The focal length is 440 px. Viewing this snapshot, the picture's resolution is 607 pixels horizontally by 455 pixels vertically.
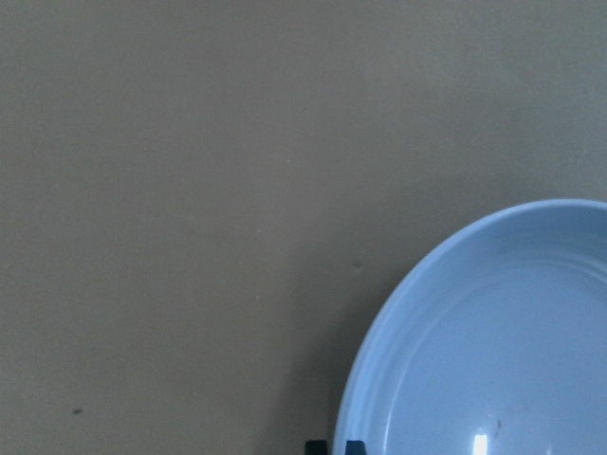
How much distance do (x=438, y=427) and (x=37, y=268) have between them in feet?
0.51

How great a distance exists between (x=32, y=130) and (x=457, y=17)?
0.17 metres

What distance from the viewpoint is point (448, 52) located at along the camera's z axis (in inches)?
7.38

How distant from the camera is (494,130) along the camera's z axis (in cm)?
19.0

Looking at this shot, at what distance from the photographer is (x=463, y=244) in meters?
0.17

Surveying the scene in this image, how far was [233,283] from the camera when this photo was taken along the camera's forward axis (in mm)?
163

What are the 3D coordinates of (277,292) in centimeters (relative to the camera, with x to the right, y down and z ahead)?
(-1.0, 2.3, 16.6)

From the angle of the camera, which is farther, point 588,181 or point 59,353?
point 588,181

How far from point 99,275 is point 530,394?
0.17m

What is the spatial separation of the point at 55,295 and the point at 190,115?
3.10 inches

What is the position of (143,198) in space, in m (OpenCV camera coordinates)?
(-0.057, -0.011, 0.158)

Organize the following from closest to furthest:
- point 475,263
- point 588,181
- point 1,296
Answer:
point 1,296
point 475,263
point 588,181

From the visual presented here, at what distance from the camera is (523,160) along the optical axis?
0.19 metres

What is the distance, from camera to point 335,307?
0.558 ft

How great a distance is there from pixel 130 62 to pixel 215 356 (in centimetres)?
11.2

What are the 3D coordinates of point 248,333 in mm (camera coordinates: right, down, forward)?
(-21, 38, 163)

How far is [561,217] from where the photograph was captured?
0.559 ft

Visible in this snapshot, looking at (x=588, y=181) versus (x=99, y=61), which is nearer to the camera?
(x=99, y=61)

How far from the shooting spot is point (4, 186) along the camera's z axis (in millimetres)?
149

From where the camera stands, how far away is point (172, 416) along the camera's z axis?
0.15 metres

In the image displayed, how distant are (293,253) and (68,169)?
8.5 cm

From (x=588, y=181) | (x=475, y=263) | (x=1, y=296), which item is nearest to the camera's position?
(x=1, y=296)
